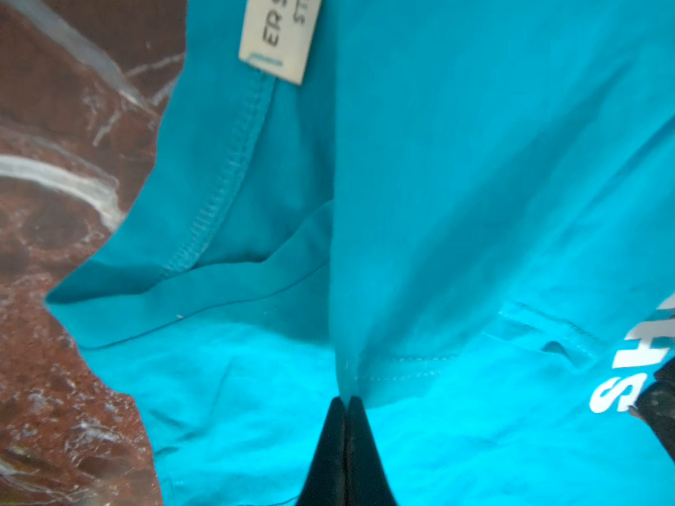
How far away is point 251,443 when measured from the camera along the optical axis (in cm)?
12.8

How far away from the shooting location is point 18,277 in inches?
3.58

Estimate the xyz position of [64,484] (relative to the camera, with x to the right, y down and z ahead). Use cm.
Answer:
(-12.1, 9.6, 13.0)

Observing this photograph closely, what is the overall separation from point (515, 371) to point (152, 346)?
0.488 ft

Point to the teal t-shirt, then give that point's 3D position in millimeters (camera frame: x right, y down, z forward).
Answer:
(469, 175), at (40, -22, 85)

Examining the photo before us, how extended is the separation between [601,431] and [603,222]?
5.64 inches

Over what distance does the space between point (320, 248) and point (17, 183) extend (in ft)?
0.280

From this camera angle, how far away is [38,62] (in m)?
0.071

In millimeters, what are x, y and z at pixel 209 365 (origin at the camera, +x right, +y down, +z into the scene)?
(-48, 40, 108)

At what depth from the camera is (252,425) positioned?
12.4cm

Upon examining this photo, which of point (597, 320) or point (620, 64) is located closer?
point (620, 64)

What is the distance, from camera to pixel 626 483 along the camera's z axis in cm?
19.4

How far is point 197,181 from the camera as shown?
82 millimetres

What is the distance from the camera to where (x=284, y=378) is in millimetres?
117

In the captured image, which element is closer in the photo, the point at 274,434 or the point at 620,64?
the point at 620,64

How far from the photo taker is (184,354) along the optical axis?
0.103 metres

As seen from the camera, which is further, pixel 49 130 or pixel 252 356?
pixel 252 356

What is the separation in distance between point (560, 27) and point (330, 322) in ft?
0.344
